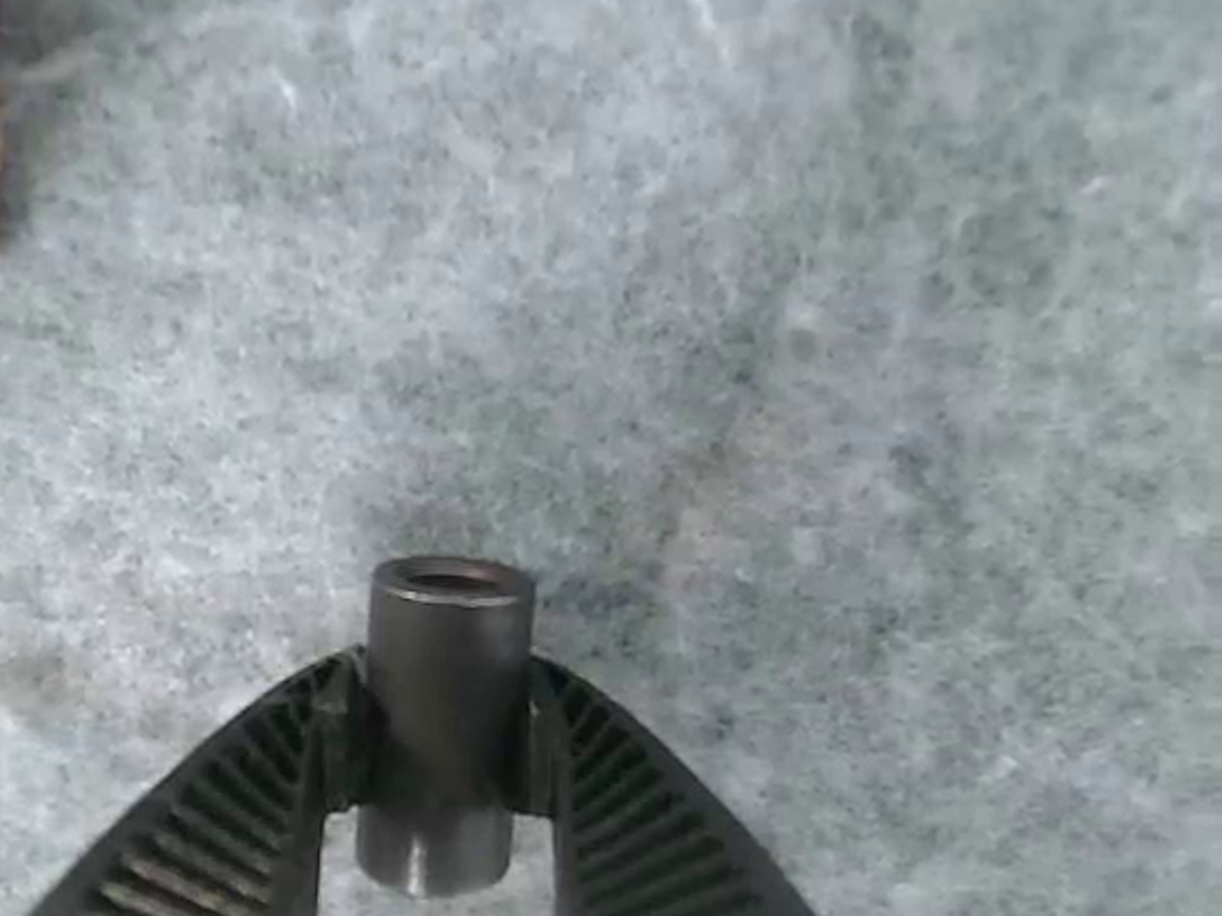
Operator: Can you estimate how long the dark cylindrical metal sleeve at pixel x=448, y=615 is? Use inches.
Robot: ~1.5 inches
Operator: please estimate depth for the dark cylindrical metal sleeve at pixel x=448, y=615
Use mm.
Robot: ~112 millimeters
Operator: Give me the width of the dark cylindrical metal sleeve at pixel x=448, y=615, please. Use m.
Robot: ~0.015 meters
